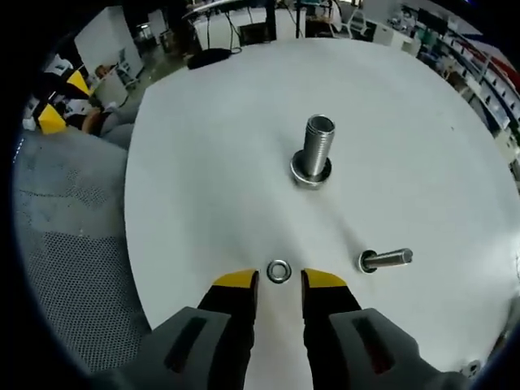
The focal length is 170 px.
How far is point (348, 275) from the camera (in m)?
0.122
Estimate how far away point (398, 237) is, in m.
0.129
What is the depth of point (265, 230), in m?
0.143
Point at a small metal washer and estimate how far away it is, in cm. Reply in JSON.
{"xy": [277, 279], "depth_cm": 12.5}
